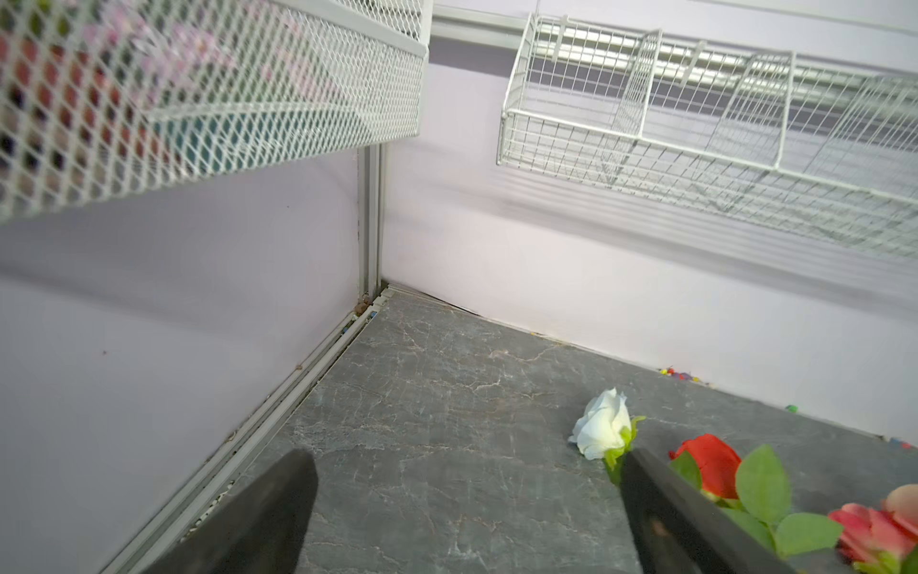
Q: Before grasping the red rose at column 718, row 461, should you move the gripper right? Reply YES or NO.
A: YES.
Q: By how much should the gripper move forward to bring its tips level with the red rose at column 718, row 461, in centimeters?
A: 15.9
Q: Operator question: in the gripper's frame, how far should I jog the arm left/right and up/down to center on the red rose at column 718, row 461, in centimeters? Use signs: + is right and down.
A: (26.8, 22.0)
